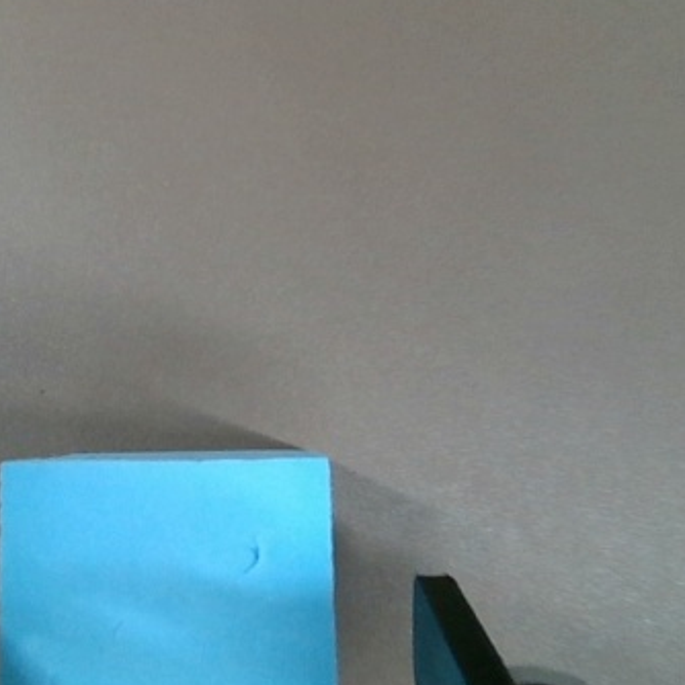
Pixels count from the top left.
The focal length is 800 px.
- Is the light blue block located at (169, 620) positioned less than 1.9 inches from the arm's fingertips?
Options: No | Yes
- Yes
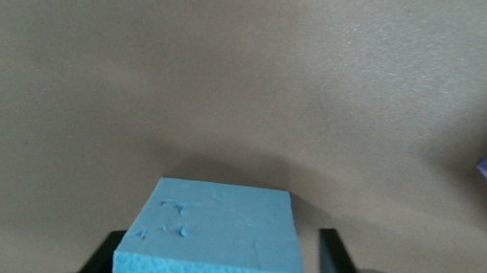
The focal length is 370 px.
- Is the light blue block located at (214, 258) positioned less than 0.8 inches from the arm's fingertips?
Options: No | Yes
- No
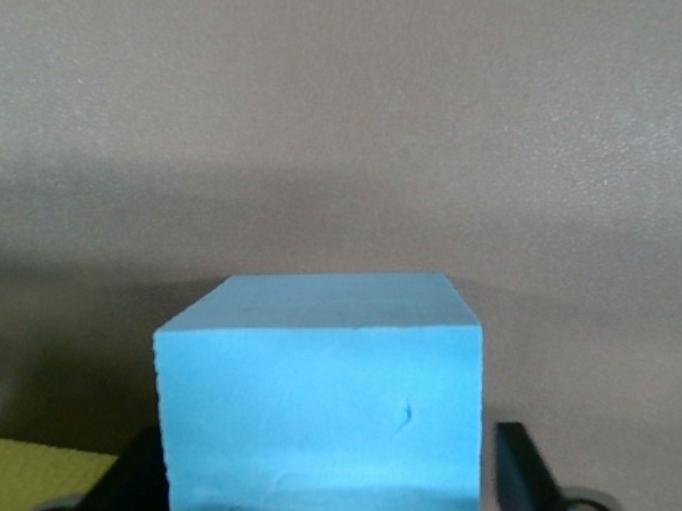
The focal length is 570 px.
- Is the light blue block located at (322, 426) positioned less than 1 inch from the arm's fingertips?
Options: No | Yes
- No
